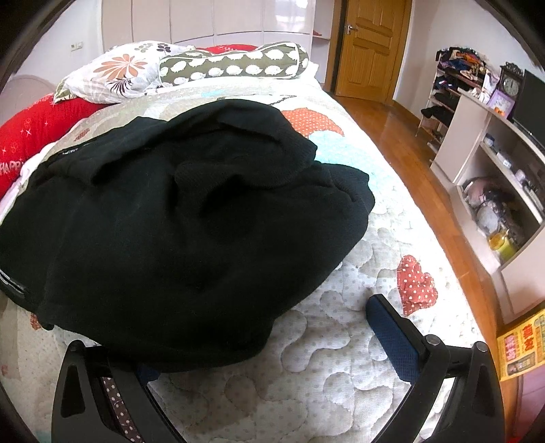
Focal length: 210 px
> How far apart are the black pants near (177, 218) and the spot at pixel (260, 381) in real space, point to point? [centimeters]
9.6 centimeters
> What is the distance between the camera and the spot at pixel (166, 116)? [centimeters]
25.6 centimeters
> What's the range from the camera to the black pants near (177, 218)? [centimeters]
11.0 centimeters
